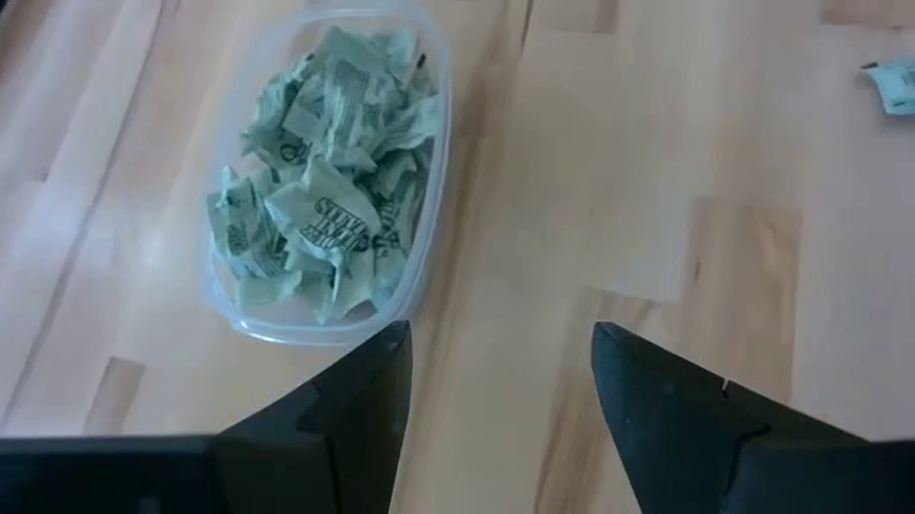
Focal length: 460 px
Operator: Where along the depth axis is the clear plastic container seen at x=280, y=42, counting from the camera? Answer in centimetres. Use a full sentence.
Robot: From the lens, the clear plastic container seen at x=280, y=42 is about 26.2 cm away.
